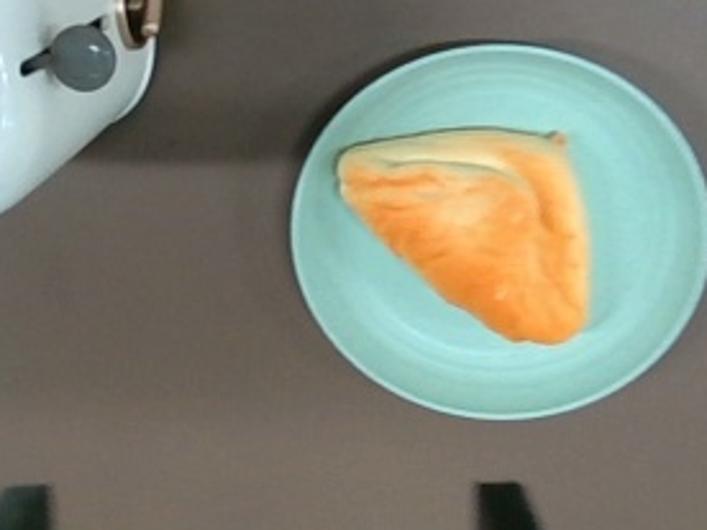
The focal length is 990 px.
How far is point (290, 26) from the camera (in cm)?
47.7
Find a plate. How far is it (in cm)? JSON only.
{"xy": [644, 185], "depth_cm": 47.2}
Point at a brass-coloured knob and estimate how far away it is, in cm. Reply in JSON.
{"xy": [139, 3], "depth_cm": 43.9}
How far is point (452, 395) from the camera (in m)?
0.516
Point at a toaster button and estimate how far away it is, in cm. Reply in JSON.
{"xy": [85, 55], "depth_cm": 35.1}
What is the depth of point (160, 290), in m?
0.540
